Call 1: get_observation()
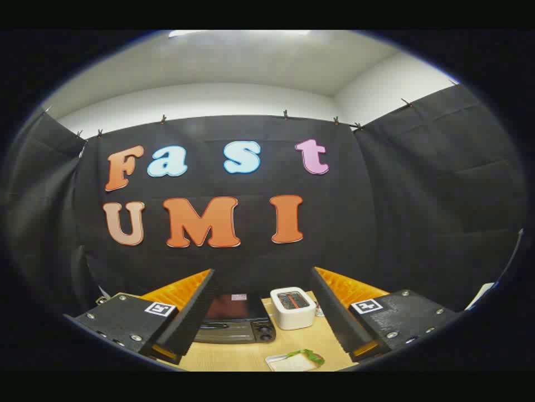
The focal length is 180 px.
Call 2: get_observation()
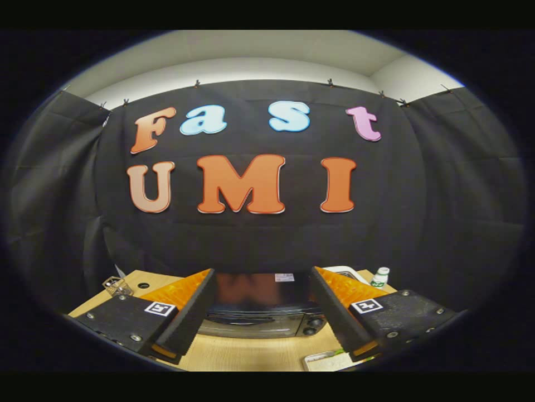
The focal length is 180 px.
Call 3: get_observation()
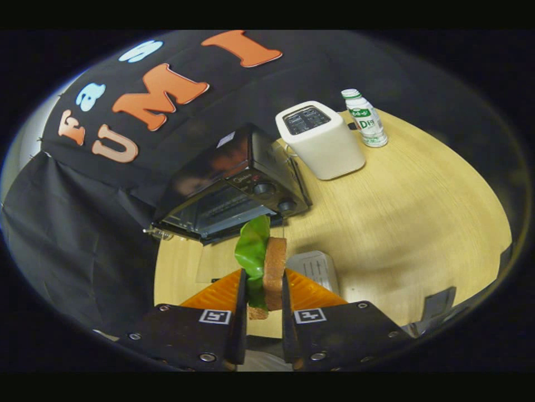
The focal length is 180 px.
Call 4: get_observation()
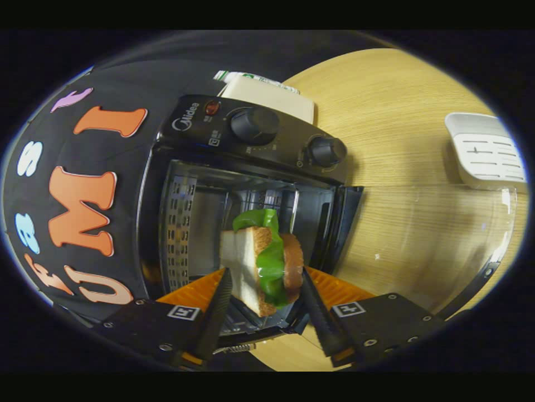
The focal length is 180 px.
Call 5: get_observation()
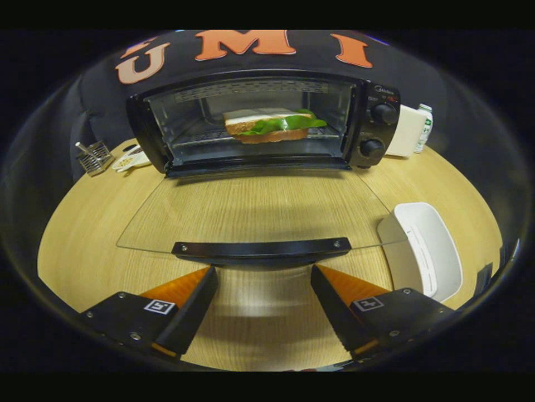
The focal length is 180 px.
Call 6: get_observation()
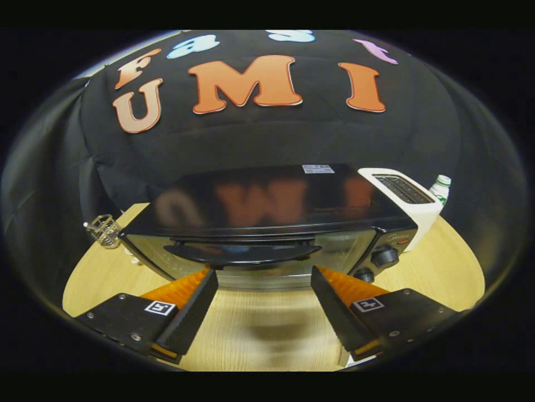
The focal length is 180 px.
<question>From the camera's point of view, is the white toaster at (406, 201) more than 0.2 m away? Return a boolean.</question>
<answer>true</answer>
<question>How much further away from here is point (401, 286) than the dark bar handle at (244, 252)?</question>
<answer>0.098 m more distance.</answer>
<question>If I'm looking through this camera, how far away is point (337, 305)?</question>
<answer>0.082 m from the camera.</answer>
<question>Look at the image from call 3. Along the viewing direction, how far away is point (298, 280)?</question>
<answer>Estimated at 0.117 m.</answer>
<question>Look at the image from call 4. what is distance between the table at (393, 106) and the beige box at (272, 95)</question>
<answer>It comes to 0.166 m.</answer>
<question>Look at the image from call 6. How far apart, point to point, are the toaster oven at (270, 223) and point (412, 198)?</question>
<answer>Looks like 0.319 m.</answer>
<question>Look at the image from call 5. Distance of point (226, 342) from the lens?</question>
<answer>It's roughly 0.120 m from the lens.</answer>
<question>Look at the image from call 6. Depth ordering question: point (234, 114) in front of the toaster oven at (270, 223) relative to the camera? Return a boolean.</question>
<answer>false</answer>
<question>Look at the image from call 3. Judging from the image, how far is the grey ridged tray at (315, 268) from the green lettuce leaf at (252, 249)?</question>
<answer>The distance is about 0.171 m.</answer>
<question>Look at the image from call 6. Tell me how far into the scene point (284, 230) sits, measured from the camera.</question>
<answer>It's roughly 0.167 m from the lens.</answer>
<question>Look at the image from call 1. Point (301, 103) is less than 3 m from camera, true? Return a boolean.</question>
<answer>true</answer>
